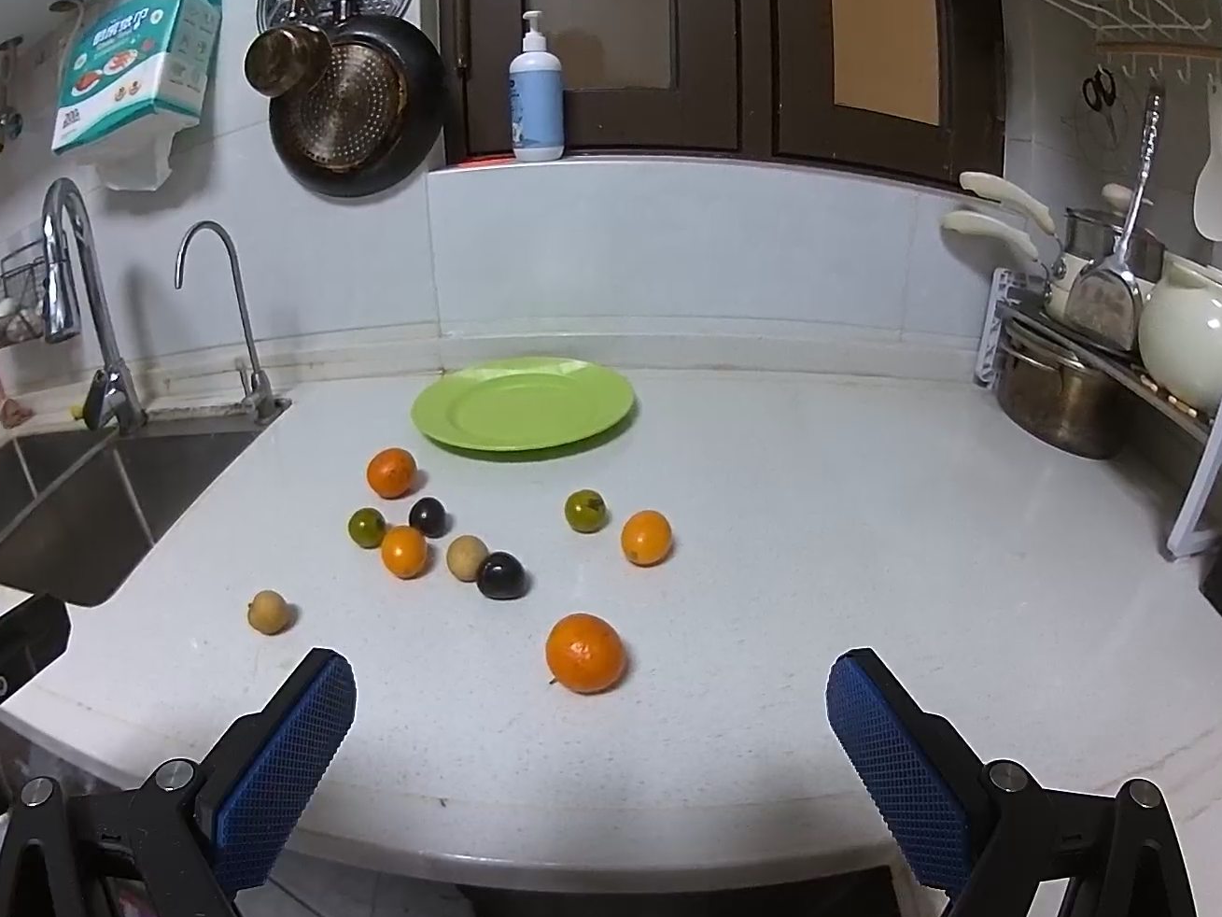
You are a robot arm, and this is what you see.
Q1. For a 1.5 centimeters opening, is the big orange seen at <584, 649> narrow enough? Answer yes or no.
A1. No

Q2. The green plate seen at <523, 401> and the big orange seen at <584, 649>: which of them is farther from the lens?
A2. The green plate

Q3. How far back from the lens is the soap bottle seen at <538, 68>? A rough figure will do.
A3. 50 centimeters

